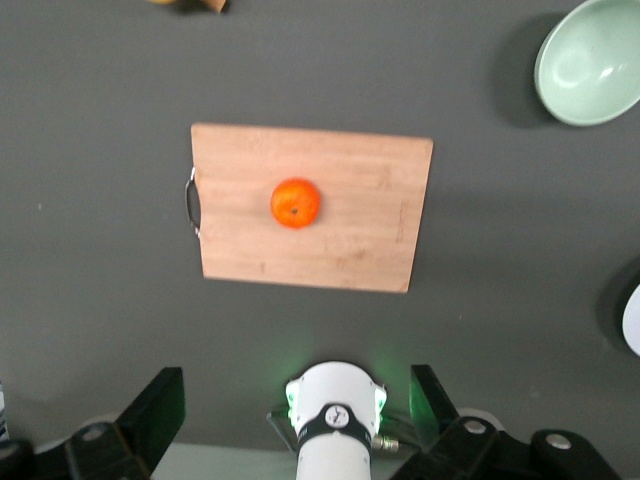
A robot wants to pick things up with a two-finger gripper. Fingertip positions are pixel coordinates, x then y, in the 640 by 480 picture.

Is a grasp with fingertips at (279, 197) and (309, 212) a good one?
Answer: No

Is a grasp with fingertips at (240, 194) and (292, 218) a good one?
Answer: No

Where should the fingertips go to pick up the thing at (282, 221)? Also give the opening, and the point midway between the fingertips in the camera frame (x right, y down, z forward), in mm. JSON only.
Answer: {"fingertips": [[266, 190], [324, 212]], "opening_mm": 86, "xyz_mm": [-37, -58, 536]}

